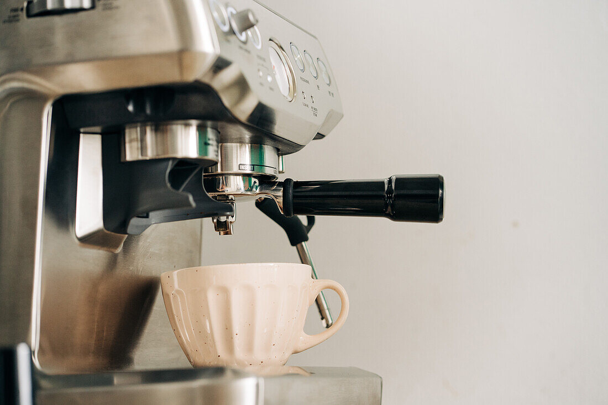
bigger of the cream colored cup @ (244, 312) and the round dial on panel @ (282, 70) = cream colored cup
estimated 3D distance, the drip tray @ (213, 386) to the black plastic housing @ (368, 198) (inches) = 7.1
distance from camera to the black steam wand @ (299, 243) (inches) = 28.8
